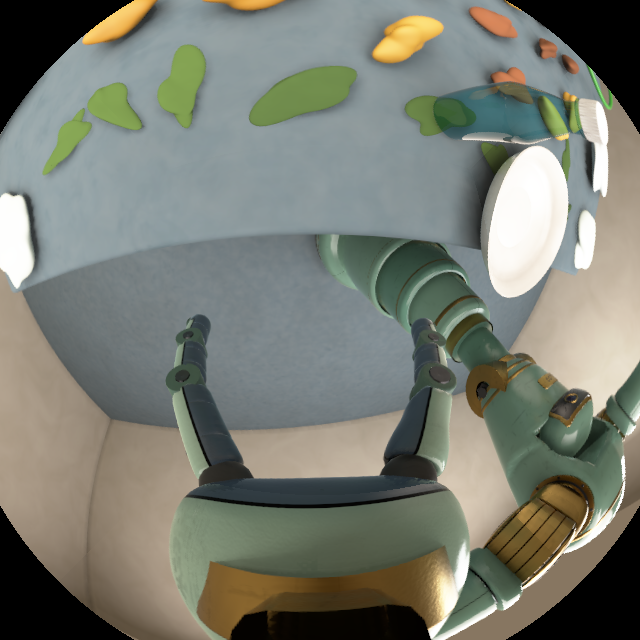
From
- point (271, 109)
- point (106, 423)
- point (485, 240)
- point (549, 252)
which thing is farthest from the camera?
point (106, 423)

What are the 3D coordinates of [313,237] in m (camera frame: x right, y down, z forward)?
(-0.030, -0.383, 0.986)

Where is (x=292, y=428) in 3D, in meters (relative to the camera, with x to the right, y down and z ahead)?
(-0.277, 1.093, 2.054)

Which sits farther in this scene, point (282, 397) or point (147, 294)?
point (282, 397)

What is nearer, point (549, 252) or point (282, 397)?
point (549, 252)

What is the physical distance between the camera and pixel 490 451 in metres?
1.698

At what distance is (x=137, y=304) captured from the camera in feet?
3.264

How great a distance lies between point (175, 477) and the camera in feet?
4.684

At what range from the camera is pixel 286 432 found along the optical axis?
2.012 metres

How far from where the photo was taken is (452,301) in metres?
0.411

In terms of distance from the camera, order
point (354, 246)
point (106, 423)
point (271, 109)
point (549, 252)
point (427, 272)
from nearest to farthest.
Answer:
point (271, 109) → point (549, 252) → point (427, 272) → point (354, 246) → point (106, 423)

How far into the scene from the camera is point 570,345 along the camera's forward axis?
3.908 ft

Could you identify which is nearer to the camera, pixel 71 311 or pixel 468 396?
pixel 468 396

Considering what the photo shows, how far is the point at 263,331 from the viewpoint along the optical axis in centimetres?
126.9

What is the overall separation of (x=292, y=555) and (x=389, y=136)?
29.0cm

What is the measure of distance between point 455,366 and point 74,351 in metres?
3.590

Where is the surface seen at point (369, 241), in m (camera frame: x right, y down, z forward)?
(0.147, -0.234, 0.625)

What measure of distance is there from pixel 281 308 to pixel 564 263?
4.080ft

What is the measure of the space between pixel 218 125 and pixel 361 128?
0.481 feet

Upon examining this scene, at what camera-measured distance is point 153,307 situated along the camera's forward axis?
103.2cm

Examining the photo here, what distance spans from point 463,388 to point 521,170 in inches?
112.35

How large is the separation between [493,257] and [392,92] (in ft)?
0.929

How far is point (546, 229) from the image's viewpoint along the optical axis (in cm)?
24.1
